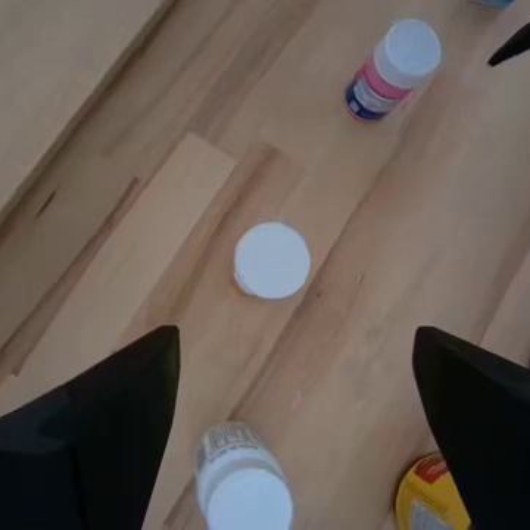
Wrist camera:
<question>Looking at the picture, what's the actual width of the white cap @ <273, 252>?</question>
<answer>Approximately 4 cm</answer>
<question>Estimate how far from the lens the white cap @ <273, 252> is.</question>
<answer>Approximately 28 cm</answer>
